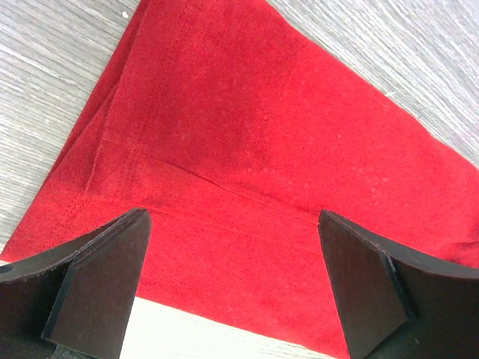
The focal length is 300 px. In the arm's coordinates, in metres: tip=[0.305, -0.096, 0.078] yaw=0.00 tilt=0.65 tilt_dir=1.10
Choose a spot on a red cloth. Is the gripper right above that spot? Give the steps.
Red cloth: at (221, 123)
Going straight down, the gripper lands at: (205, 182)
Error right in the image: about 0.012 m
Error up in the image: about 0.040 m
Image right, in the arm's axes = (cos(yaw), sin(yaw)) = (cos(0.00), sin(0.00)) = (1.000, 0.000)
Image up, in the arm's axes = (-sin(yaw), cos(yaw)) = (0.000, 1.000)
Move = error right * image right + error up * image up = 0.012 * (1.000, 0.000) + 0.040 * (0.000, 1.000) = (0.012, 0.040) m
Target = tip + move = (0.305, -0.096) + (0.012, 0.040) = (0.317, -0.056) m
Distance to move = sqrt(0.012^2 + 0.040^2) = 0.042 m
Lined up (within 0.02 m)? 0.042 >= 0.02, so no
